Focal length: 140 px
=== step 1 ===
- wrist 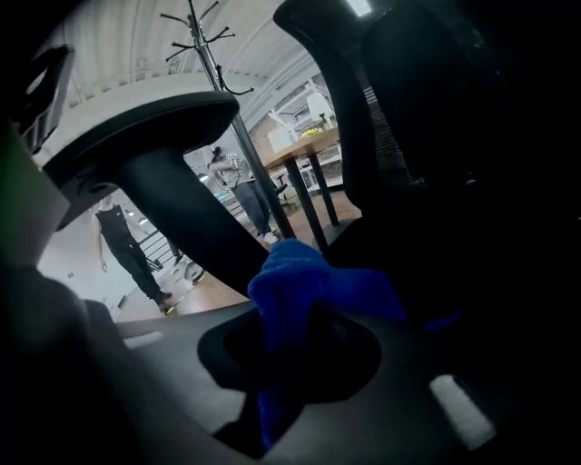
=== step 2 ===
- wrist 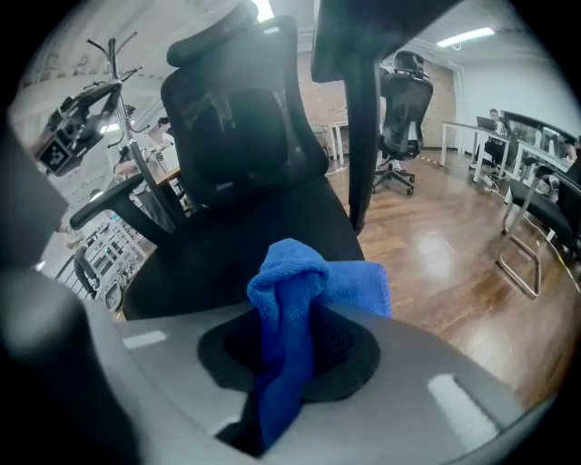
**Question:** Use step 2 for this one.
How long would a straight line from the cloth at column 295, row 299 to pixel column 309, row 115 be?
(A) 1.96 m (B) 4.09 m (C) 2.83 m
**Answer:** C

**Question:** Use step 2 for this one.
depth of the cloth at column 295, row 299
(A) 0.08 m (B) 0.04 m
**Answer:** A

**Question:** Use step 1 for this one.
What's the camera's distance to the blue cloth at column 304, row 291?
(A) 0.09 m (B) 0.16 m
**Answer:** A

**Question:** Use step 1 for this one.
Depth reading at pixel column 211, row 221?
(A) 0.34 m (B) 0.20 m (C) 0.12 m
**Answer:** C

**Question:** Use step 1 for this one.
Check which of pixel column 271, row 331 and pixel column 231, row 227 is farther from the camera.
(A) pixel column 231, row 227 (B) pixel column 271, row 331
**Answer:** A

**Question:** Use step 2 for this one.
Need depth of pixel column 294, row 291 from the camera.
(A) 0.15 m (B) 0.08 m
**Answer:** B

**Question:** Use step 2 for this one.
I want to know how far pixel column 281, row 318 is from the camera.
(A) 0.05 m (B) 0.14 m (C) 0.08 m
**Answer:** C

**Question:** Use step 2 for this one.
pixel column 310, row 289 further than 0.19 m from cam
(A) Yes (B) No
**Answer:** B

